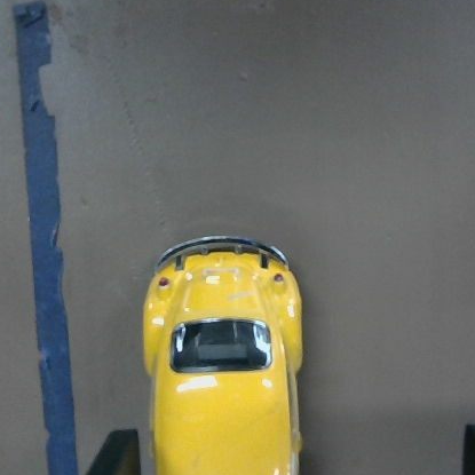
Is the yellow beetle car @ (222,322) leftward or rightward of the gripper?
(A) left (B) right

(A) left

